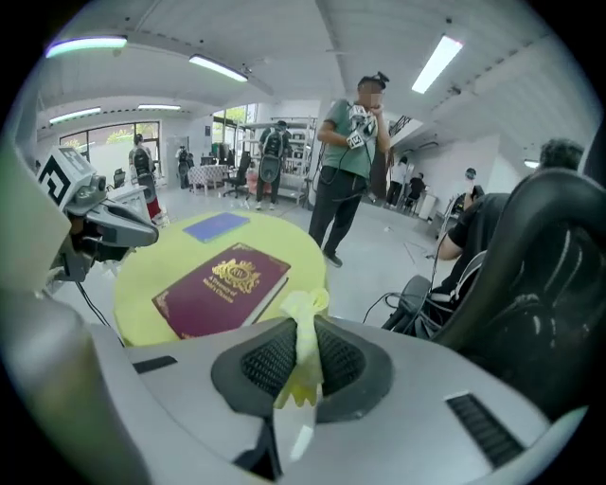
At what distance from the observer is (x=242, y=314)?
19.1 centimetres

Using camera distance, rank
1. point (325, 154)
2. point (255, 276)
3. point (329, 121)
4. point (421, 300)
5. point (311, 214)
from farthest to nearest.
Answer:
point (311, 214)
point (325, 154)
point (329, 121)
point (421, 300)
point (255, 276)

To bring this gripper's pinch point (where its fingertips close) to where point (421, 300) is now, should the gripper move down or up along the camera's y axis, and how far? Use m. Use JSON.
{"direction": "down", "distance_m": 0.129}

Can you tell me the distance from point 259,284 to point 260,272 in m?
0.03

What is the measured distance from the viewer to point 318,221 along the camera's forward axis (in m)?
1.23

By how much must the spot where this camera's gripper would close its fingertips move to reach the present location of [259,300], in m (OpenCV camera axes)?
(-0.065, 0.036, 0.110)

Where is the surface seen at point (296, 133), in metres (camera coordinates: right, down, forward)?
(-0.182, -2.642, 2.862)

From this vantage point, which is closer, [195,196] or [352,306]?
[352,306]

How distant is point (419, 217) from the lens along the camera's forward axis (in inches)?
143.56

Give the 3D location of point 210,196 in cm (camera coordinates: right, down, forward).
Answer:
(-253.4, -132.1, 335.8)

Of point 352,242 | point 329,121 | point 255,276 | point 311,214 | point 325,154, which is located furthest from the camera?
point 311,214

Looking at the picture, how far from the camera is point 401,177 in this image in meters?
3.69

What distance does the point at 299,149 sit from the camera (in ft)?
10.01

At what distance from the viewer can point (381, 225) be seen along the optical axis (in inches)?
121.68

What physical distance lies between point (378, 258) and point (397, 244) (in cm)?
84.7

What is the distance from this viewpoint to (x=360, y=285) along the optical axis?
1.45 metres

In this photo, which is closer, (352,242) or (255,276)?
(255,276)

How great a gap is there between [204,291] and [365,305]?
1364mm

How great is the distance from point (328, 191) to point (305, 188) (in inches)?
107.53

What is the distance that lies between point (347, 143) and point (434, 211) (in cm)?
430.6

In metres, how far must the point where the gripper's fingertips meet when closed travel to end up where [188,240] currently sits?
0.46

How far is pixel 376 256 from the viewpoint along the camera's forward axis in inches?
77.95

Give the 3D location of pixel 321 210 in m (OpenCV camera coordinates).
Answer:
(0.142, -0.292, 1.180)

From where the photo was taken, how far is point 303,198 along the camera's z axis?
147.03 inches

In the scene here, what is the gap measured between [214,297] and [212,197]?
4099 millimetres

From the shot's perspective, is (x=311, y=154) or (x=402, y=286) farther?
(x=311, y=154)

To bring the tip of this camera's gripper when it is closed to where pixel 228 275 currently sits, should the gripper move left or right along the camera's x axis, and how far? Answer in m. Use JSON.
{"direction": "left", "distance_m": 0.136}
